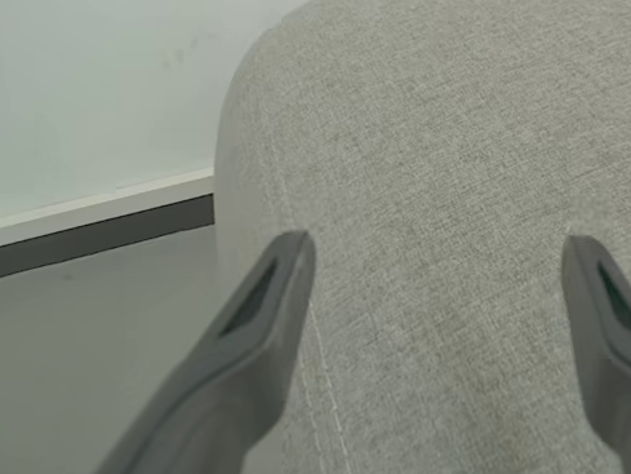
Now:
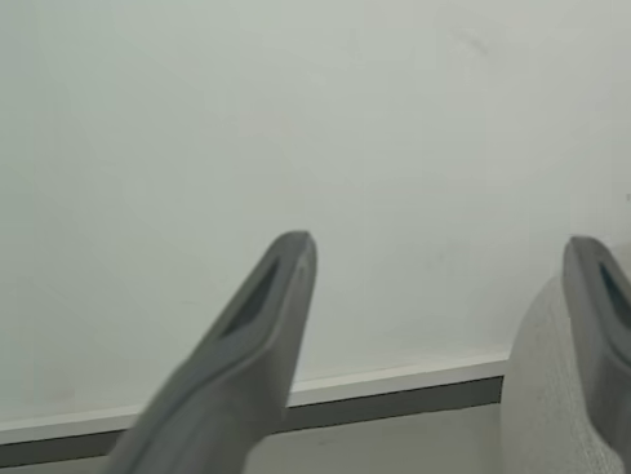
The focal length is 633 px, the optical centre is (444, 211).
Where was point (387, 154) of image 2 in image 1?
out of view
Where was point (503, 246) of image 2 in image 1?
[238, 25]
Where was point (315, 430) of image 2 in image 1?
[43, 267]
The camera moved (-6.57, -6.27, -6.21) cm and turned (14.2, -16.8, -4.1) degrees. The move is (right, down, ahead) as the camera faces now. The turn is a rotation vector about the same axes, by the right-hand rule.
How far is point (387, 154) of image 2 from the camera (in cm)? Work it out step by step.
Match in image 1: out of view, so can't triangulate
Estimated depth ≈ 63.6 cm
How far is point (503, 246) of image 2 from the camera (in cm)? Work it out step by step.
Match in image 1: (238, 25)
Lens distortion: small
Corrected for the turn = (238, 25) rotated by (-14.2, 16.8, 4.1) degrees = (442, 186)
Disparity in x = 442 − 503 = -61 px
Pixels from centre = 442 − 444 = -2 px
Depth = (focal length × move right − pixels from centre × move ahead) / disparity = (633 × (-6.57) − (-2) × (-6.21)) / (-61) = (-4158.81 − 12.42) / (-61) = -4171.23 / (-61) = 68.4 cm
